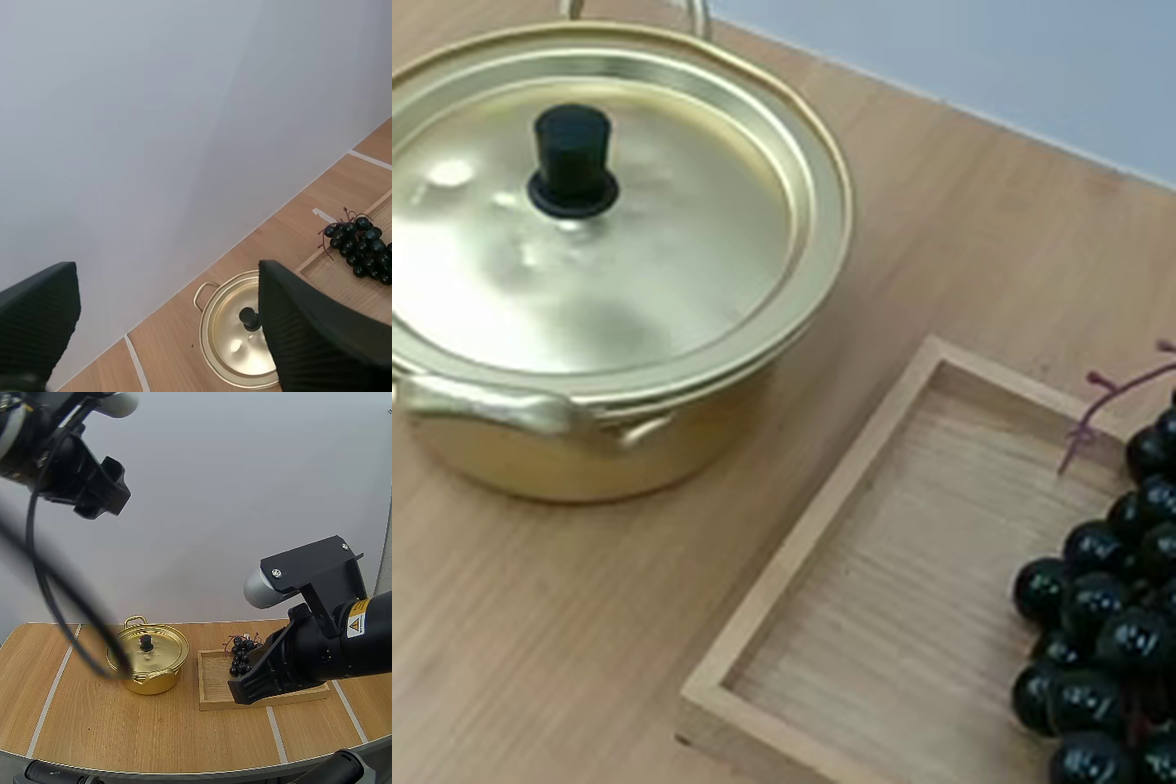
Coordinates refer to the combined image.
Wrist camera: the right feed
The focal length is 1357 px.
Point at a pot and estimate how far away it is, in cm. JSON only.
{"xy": [571, 280], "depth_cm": 39.1}
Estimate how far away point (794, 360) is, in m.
0.47
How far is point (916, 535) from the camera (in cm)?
42.1
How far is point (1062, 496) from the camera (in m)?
0.43
